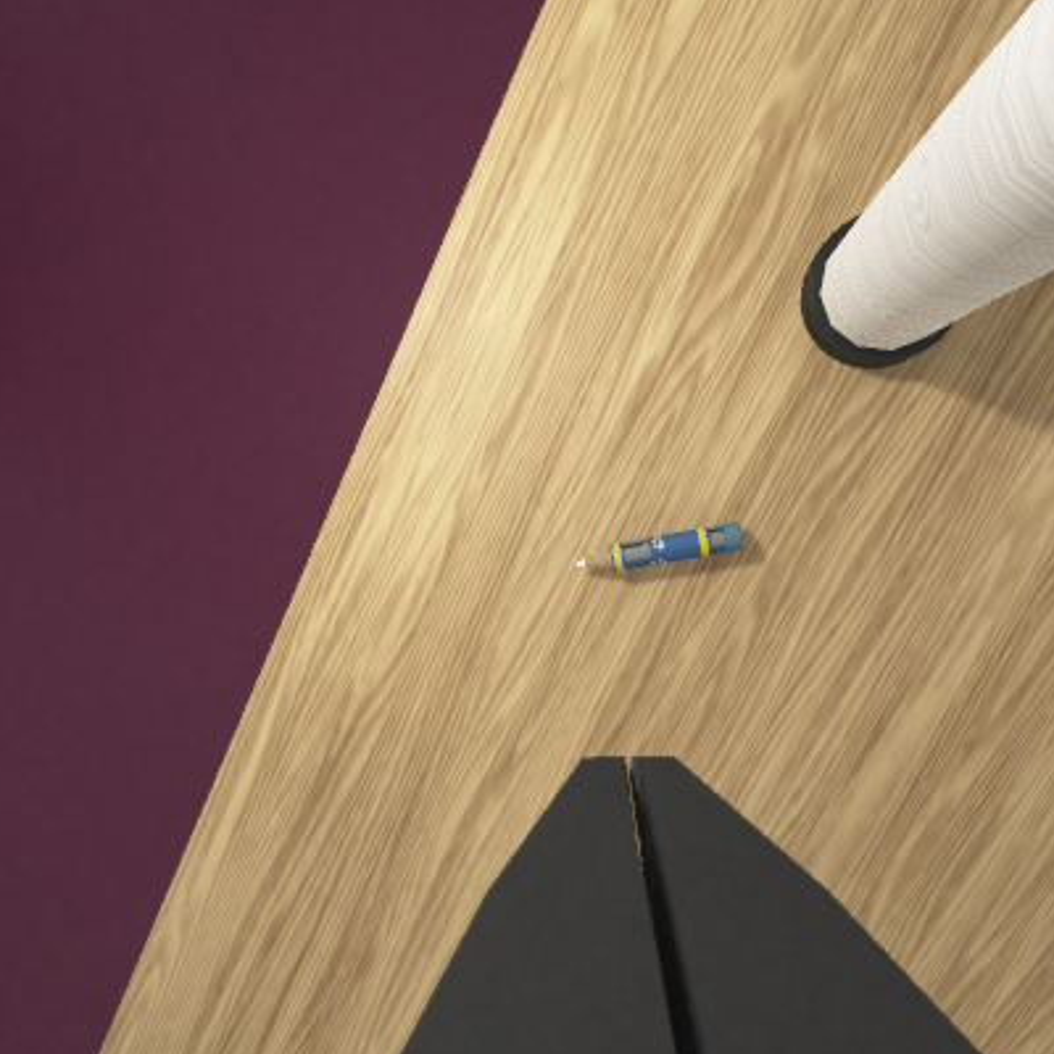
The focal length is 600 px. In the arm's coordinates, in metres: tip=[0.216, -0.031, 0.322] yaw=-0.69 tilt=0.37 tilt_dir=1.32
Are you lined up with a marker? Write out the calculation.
Marker: at (667, 549)
Going straight down, the gripper lands at: (649, 565)
Error right in the image ≈ 0.012 m
Error up in the image ≈ 0.012 m
Image right, in the arm's axes = (cos(yaw), sin(yaw)) = (cos(-0.69), sin(-0.69)) = (0.771, -0.637)
Image up, in the arm's axes = (-sin(yaw), cos(yaw)) = (0.637, 0.771)
Move = error right × image right + error up × image up = 0.012 × (0.771, -0.637) + 0.012 × (0.637, 0.771) = (0.017, 0.002) m
New position = tip + move = (0.216, -0.031) + (0.017, 0.002) = (0.233, -0.029) m
Length of the move = √(0.017² + 0.002²) = 0.017 m
Lined up (within 0.02 m)? 0.017 < 0.02, so yes
